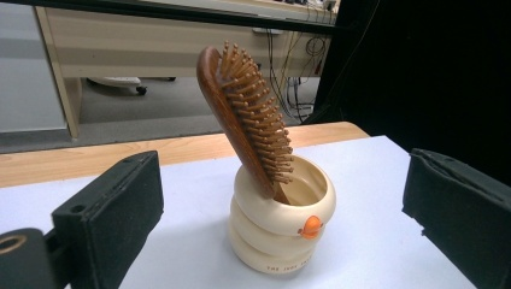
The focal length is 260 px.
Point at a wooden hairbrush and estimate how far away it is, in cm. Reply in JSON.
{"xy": [235, 89], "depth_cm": 17.4}
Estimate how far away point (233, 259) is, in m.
0.28
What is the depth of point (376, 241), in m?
0.34
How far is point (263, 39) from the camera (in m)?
1.46
